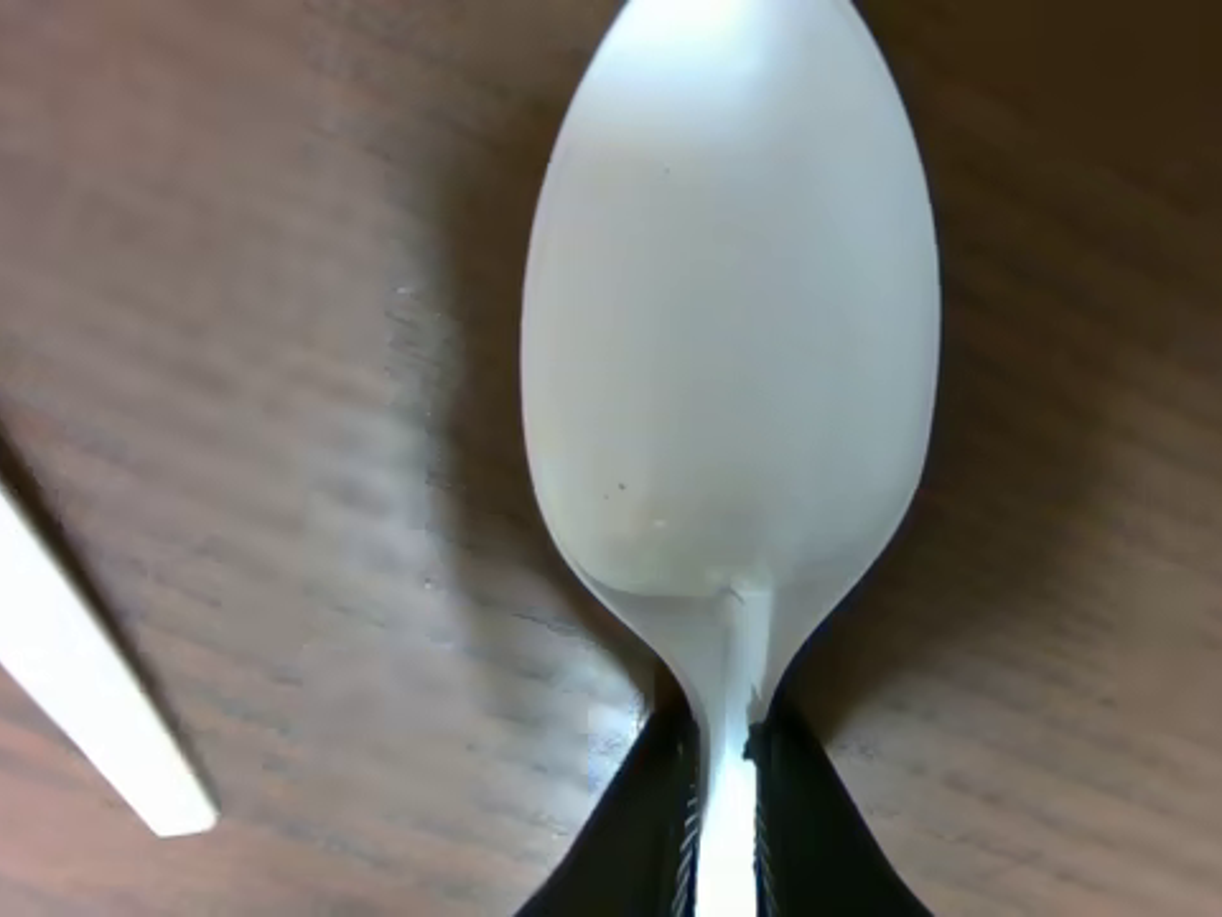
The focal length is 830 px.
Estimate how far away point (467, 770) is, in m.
0.098
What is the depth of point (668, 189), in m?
0.067
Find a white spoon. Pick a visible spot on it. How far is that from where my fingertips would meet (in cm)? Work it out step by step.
Where the fingertips would meet: at (707, 753), depth ≈ 9.5 cm
White spoon: at (729, 289), depth ≈ 7.0 cm
Forward = object depth − fingertip depth = 7.0 − 9.5 = -2.5 cm
Right of the fingertips ≈ 0.2 cm
Down from the fingertips ≈ -4.8 cm
Straight-line distance = √(forward² + right² + down²) = √((-2.5)² + 0.2² + (-4.8)²) = 5.4 cm
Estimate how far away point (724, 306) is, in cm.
7.0
